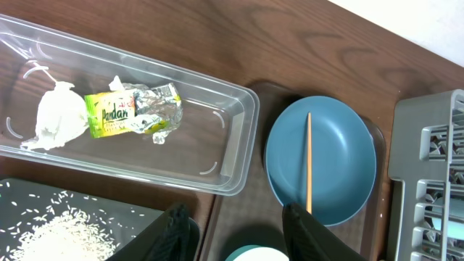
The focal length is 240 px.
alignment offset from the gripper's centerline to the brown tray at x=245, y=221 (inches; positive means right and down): (+0.7, +8.5)
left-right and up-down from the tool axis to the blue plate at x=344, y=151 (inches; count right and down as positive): (+7.8, +5.8)
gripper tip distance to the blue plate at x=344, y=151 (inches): 15.0
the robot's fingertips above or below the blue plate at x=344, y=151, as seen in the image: below
